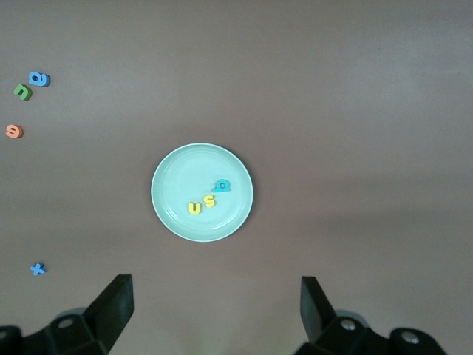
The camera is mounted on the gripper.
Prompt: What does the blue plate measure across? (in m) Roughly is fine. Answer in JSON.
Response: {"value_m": 0.20}

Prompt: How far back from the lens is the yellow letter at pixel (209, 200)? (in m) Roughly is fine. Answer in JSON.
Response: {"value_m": 0.57}

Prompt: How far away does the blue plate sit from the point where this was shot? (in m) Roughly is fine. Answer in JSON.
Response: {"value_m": 0.57}

